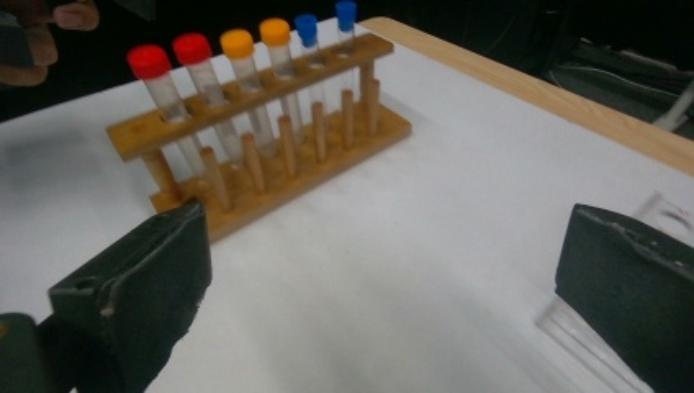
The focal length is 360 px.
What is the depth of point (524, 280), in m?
0.248
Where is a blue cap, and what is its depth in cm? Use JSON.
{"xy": [346, 25], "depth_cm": 29.4}
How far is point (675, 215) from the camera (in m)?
0.196
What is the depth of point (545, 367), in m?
0.208
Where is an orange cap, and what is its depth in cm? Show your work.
Location: (238, 38)
Edge pixels: (221, 44), (252, 44)
Span in pixels = 252 − 221 = 31 px
Actual span ≈ 2.0 cm
Distance from the camera = focal length × actual span / span in pixels = 360 × 2.0 / 31 = 23.2 cm
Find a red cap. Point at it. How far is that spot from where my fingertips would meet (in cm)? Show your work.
Where the fingertips would meet: pixel (374, 216), depth ≈ 11.2 cm
Red cap: pixel (148, 59), depth ≈ 20.6 cm
Forward = object depth − fingertip depth = 20.6 − 11.2 = 9.4 cm
Right of the fingertips ≈ -12.4 cm
Down from the fingertips ≈ -8.6 cm
Straight-line distance = √(forward² + right² + down²) = √(9.4² + (-12.4)² + (-8.6)²) = 17.8 cm
